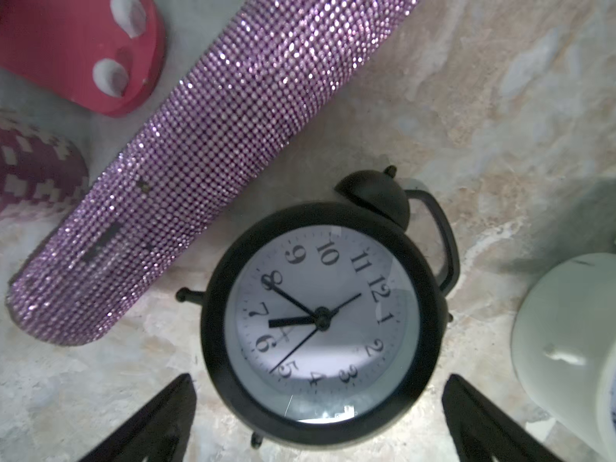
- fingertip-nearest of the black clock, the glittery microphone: the black clock
